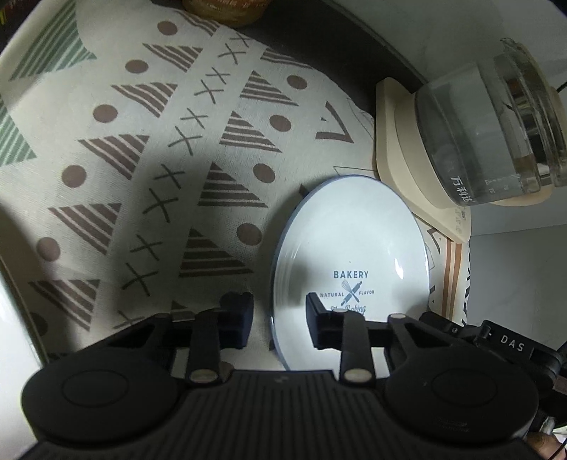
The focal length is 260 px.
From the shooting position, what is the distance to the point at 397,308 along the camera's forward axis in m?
0.226

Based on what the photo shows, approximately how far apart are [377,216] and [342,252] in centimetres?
4.3

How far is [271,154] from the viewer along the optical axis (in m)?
0.185

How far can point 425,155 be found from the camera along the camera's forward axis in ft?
0.700

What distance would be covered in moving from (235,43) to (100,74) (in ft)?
0.365

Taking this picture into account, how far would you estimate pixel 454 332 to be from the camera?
0.165m

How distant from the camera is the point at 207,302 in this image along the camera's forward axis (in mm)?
152

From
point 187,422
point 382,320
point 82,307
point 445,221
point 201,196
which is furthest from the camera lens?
point 445,221

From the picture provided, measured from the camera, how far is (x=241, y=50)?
178 millimetres

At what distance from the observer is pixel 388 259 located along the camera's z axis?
0.738 feet

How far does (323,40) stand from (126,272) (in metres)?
0.274

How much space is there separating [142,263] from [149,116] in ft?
0.304

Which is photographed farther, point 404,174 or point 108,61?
point 404,174

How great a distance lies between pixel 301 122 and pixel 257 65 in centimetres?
6.3

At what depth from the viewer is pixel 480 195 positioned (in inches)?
7.86

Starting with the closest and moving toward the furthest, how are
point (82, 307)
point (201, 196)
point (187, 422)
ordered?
point (187, 422)
point (82, 307)
point (201, 196)

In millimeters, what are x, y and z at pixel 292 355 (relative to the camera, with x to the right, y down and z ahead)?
(7, 73, 149)

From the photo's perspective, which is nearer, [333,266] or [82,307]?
[82,307]

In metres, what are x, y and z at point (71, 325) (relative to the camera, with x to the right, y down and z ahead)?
(-0.117, 0.050, 0.106)

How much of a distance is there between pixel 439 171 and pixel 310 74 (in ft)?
0.486

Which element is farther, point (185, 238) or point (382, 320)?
point (382, 320)

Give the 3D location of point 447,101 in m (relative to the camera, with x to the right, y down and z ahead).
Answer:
(0.151, -0.122, 0.181)

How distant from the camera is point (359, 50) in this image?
236mm
